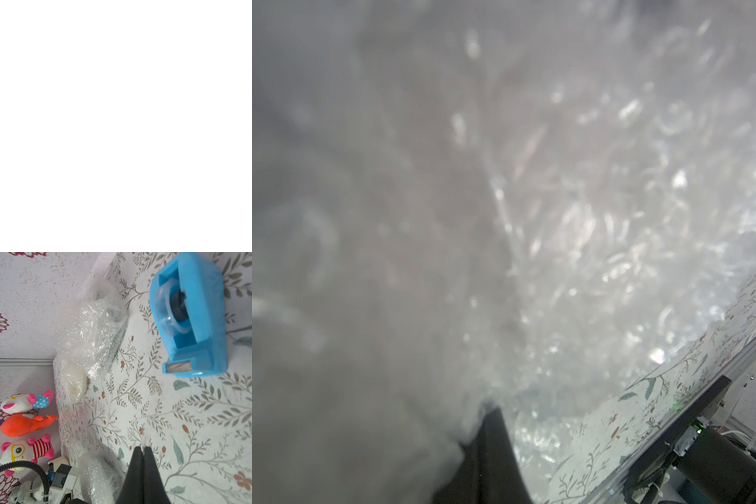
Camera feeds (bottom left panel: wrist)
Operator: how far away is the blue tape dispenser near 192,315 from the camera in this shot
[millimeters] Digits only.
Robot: 109
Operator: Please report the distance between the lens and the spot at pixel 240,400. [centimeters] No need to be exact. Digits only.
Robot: 11
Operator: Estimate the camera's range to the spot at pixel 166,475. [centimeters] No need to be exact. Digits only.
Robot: 19
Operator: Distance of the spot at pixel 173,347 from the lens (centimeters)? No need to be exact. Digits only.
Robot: 14
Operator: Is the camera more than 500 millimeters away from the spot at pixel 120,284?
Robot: no
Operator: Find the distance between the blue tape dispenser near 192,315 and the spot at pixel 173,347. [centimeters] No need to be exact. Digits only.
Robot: 3
